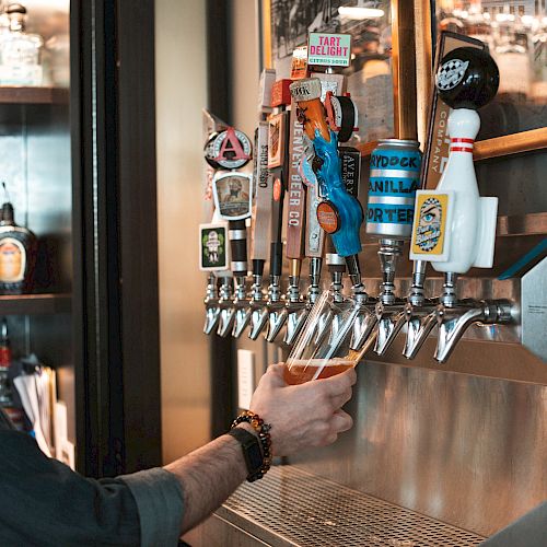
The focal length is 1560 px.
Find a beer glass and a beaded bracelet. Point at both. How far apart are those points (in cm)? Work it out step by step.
Beer glass: pixel (323, 341), depth ≈ 189.8 cm
Beaded bracelet: pixel (262, 438), depth ≈ 190.0 cm
Gap across the image ≈ 13.9 cm
Depth gap = 190.0 − 189.8 = 0.2 cm
Straight-line distance = √(gap across the image² + depth gap²) = √(13.9² + 0.2²) = 13.9 cm
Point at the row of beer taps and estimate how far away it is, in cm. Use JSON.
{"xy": [340, 220], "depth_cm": 184.4}
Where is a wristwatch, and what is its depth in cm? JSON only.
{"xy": [249, 452], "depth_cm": 188.8}
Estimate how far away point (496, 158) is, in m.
1.96
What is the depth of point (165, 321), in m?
2.70
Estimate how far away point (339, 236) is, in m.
1.86
